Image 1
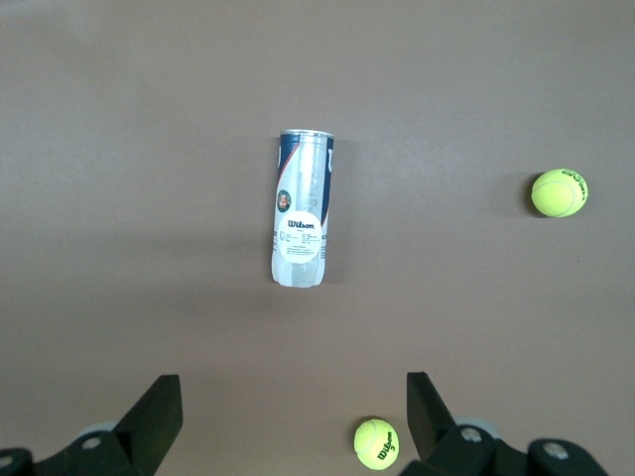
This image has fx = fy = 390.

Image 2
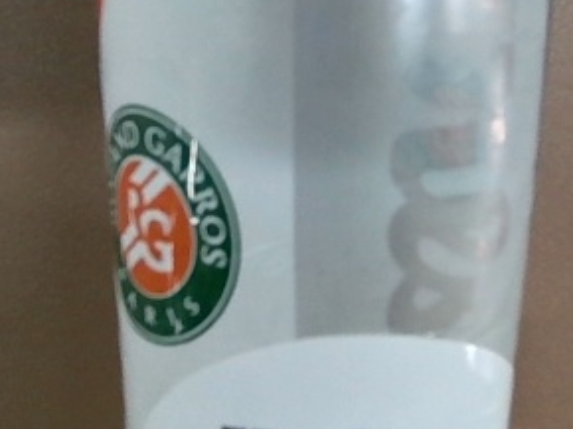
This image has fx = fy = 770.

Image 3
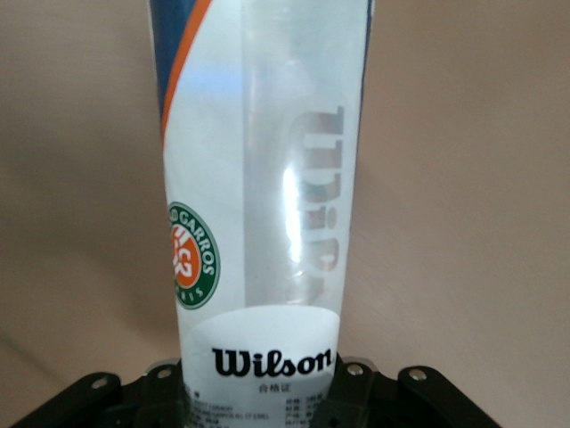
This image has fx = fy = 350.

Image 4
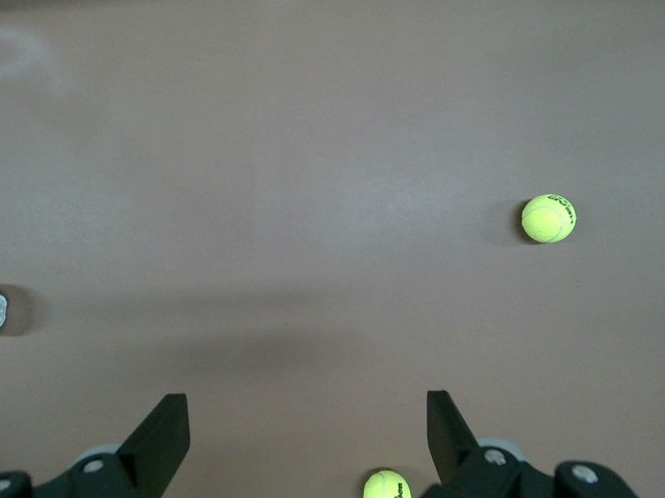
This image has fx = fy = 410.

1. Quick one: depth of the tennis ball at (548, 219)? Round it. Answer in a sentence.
In camera coordinates, the tennis ball at (548, 219) has a depth of 0.53 metres.
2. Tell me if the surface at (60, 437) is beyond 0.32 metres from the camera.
Yes.
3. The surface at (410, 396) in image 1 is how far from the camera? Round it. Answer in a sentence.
The distance from the camera to the surface at (410, 396) in image 1 is 0.15 metres.
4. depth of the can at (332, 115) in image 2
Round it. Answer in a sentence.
The photo places the can at (332, 115) in image 2 at a depth of 0.09 metres.
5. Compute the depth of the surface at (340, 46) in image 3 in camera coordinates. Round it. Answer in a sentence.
The depth at the surface at (340, 46) in image 3 is 0.09 metres.
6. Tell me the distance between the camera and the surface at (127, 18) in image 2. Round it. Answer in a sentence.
The estimated depth of the surface at (127, 18) in image 2 from the camera is 0.09 metres.
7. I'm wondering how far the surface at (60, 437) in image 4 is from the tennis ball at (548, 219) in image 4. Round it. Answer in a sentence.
The distance separating the tennis ball at (548, 219) in image 4 and the surface at (60, 437) in image 4 is roughly 0.77 metres.
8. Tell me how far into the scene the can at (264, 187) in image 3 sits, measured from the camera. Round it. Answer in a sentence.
The distance from the camera to the can at (264, 187) in image 3 comes out to 0.09 metres.
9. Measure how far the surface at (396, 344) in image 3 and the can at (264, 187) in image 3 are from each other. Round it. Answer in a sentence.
A straight line from the surface at (396, 344) in image 3 to the can at (264, 187) in image 3 would be 0.22 metres long.
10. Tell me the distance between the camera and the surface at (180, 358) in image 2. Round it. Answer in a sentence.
The z-distance from the camera to the surface at (180, 358) in image 2 is 0.10 metres.
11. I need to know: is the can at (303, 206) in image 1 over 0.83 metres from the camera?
No.
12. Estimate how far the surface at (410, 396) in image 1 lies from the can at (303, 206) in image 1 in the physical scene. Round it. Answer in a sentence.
The direct distance between the can at (303, 206) in image 1 and the surface at (410, 396) in image 1 works out to 0.38 metres.
